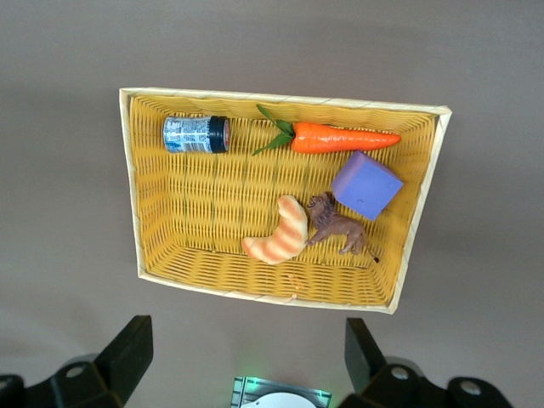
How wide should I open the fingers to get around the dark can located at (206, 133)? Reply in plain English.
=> The physical width of the dark can located at (206, 133) comes out to 4.3 centimeters.
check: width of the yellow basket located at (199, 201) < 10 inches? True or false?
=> False.
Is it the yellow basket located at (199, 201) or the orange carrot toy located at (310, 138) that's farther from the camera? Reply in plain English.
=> Between the yellow basket located at (199, 201) and the orange carrot toy located at (310, 138), the one lying at greater depth is the yellow basket.
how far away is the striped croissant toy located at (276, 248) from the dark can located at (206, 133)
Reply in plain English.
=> The real-world distance between the dark can located at (206, 133) and the striped croissant toy located at (276, 248) is approximately 19.2 centimeters.
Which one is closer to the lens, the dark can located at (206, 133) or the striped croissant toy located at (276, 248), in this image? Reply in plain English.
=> Of the dark can located at (206, 133) and the striped croissant toy located at (276, 248), the camera is closer to the dark can.
